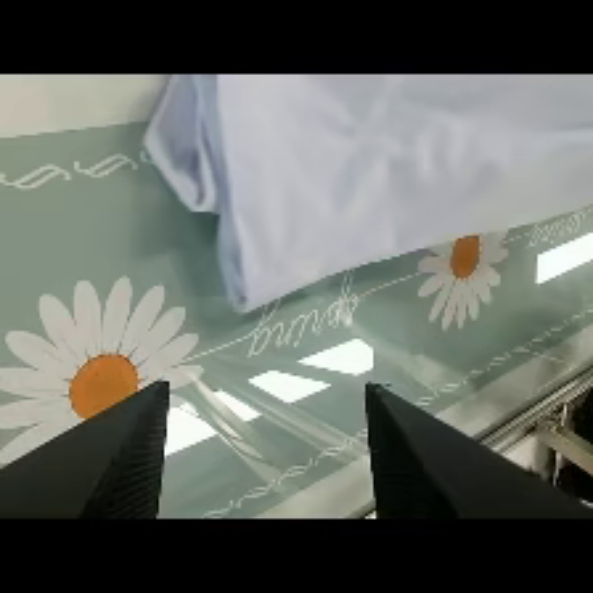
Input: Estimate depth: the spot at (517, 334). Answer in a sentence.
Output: The spot at (517, 334) sits about 58.9 centimetres away.
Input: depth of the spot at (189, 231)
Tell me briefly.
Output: Approximately 34.6 centimetres.
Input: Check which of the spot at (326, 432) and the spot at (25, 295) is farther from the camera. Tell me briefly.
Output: Probably the spot at (326, 432).
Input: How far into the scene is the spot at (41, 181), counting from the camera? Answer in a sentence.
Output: It's roughly 29.2 centimetres from the lens.
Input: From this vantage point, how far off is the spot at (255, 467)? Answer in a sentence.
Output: It's 41.6 centimetres away.
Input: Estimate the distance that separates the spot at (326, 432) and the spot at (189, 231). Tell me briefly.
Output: Around 18.8 centimetres.
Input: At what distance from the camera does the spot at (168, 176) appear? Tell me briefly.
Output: Somewhere near 33.1 centimetres.
